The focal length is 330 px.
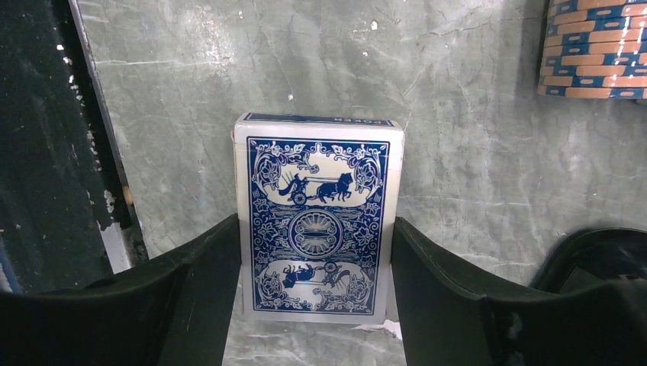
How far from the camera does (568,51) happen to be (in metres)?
0.111

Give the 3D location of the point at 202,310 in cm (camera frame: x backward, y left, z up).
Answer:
(-9.6, 3.7, -3.8)

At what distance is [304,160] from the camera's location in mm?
125

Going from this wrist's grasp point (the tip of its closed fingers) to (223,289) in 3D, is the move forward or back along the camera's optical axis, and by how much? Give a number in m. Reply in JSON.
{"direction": "back", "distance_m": 0.035}

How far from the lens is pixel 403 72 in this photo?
13.8 cm

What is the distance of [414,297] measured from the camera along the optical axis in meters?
0.101

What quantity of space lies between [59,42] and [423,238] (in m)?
0.164

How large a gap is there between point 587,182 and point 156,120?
199 millimetres

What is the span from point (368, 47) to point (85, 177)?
0.141 metres

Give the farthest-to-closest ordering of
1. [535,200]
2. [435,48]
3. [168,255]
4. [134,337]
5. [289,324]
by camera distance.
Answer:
[289,324] > [535,200] > [435,48] > [168,255] > [134,337]

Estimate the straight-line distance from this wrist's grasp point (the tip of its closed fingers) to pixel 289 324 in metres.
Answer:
0.068

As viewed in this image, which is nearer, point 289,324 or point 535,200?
point 535,200

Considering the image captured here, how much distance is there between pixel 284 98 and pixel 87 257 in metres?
0.129

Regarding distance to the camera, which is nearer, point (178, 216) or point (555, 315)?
point (555, 315)

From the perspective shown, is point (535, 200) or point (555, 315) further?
point (535, 200)

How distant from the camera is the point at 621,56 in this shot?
10.1 centimetres

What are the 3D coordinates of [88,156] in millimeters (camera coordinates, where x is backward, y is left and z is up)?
(-149, 110, 11)

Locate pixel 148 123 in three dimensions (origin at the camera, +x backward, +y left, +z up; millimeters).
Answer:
(-146, 80, 26)

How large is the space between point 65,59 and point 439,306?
169mm

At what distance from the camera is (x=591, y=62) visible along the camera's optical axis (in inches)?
4.16

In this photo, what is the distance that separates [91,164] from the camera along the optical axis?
0.494 feet

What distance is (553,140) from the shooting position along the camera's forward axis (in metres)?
0.147

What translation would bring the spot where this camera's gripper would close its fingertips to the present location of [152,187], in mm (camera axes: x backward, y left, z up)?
(-6, 77, 16)

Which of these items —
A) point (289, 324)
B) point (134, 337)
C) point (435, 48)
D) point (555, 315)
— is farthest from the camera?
point (289, 324)

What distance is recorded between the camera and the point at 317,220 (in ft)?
0.434

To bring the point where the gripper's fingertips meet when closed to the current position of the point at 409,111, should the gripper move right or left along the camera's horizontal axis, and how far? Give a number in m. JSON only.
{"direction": "right", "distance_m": 0.040}

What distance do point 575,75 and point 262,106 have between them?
117 millimetres
